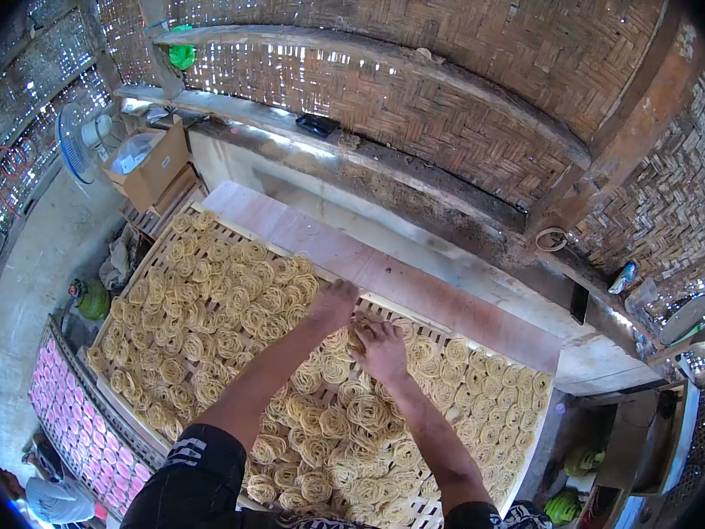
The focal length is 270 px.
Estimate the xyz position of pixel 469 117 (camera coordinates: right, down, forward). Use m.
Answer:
(0.264, -0.329, 0.504)

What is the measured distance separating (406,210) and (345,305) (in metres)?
0.345

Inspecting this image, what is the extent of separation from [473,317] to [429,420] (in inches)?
13.89

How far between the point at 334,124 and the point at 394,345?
579 mm

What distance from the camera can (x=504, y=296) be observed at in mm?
747

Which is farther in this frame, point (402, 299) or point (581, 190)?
point (402, 299)

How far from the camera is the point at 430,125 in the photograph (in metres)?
0.569

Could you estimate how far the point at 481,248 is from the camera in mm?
693

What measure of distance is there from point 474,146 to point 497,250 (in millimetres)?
303

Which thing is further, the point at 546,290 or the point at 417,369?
the point at 546,290

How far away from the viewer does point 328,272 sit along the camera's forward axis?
25.19 inches

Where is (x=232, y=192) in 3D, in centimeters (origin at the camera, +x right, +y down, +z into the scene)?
(-36.3, -21.9, 74.3)

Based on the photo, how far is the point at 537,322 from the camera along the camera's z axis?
0.746m

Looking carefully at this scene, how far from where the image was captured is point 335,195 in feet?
2.499

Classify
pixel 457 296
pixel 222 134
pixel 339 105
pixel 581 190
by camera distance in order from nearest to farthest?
pixel 581 190, pixel 339 105, pixel 457 296, pixel 222 134

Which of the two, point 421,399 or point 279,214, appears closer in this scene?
point 421,399

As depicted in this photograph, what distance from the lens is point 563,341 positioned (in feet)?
2.451

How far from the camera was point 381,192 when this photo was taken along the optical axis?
733 mm

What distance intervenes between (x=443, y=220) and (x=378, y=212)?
0.184 m

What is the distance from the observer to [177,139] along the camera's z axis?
0.733 m

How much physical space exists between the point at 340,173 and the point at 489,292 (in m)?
0.581

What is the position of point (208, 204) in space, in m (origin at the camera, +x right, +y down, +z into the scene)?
(-0.431, -0.178, 0.717)

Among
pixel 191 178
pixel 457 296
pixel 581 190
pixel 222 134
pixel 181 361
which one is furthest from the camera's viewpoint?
pixel 191 178
